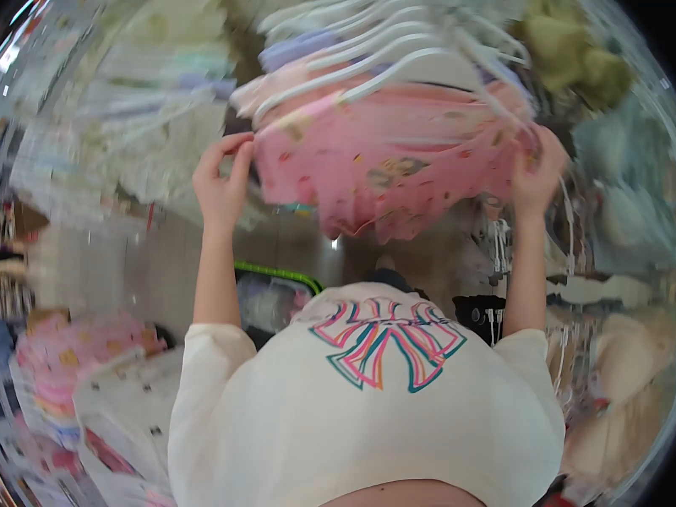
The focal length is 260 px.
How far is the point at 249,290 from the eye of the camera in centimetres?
119.3

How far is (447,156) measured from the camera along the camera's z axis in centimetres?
33.8

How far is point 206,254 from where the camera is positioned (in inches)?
11.69

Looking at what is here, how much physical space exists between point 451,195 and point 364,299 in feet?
0.88

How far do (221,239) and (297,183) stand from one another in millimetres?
186

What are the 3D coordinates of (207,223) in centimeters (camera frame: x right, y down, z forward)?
(-15.9, -3.9, 28.8)

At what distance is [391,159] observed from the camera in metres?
0.35

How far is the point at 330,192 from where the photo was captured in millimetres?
471

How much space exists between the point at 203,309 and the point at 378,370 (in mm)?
237

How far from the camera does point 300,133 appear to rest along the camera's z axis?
0.927ft

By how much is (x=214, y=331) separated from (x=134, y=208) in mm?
768

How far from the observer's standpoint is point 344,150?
12.85 inches

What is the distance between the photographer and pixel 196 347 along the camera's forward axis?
0.28 m

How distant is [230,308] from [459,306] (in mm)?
905

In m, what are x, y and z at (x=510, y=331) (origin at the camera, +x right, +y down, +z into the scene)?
(0.291, 0.125, 0.349)

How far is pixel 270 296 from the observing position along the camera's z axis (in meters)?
1.12

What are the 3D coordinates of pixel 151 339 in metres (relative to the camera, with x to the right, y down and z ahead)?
(-0.746, 0.342, 0.803)
